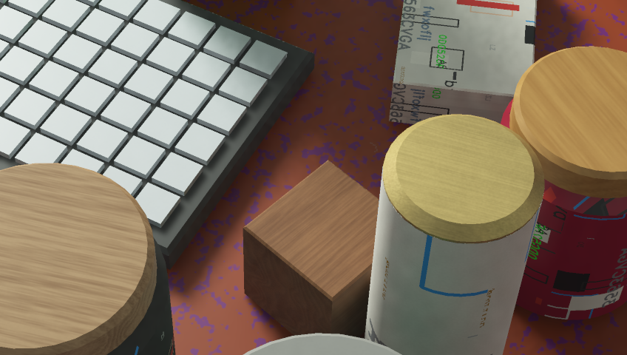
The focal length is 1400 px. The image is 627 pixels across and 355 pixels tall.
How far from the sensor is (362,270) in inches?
21.02

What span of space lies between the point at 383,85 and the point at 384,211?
7.98 inches

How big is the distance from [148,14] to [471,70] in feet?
0.503

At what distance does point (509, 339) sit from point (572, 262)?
50 mm

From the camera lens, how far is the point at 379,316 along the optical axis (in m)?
0.504

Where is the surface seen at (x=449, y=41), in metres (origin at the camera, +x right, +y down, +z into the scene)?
(0.062, -0.062, 0.637)

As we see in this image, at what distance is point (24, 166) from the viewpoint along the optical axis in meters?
0.433

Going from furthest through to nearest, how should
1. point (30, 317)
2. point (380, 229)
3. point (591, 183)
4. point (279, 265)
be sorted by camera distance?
1. point (279, 265)
2. point (591, 183)
3. point (380, 229)
4. point (30, 317)

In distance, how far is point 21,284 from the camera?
0.406 meters

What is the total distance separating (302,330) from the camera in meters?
0.561

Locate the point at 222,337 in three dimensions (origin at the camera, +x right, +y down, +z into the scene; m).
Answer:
(-0.037, 0.065, 0.570)

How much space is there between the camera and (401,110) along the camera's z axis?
0.635 metres

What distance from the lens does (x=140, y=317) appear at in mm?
413

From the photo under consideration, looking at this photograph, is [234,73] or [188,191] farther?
[234,73]

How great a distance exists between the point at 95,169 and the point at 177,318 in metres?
0.076

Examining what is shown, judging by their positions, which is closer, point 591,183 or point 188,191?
point 591,183

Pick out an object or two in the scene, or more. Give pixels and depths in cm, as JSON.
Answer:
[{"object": "block", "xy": [314, 255], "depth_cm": 53.8}]

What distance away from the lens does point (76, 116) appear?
61.8cm
